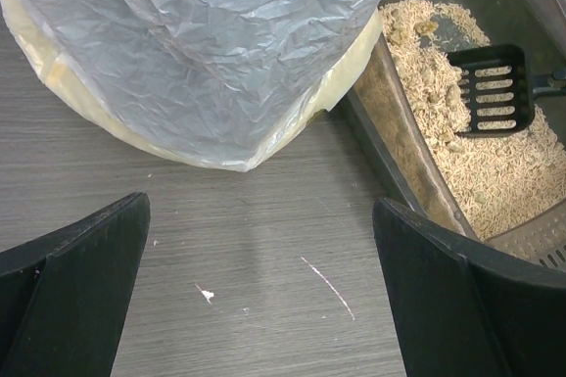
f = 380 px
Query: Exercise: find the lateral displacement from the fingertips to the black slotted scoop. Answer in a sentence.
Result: The off-center distance of the black slotted scoop from the gripper centerline is 0.248 m to the right.
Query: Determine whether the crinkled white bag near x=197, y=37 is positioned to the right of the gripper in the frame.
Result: no
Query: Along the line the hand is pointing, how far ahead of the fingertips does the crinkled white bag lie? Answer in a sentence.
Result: The gripper's remaining advance to be level with the crinkled white bag is 0.058 m.
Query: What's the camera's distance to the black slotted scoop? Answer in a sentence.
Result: Along the camera's viewing axis, the black slotted scoop is 0.399 m out.
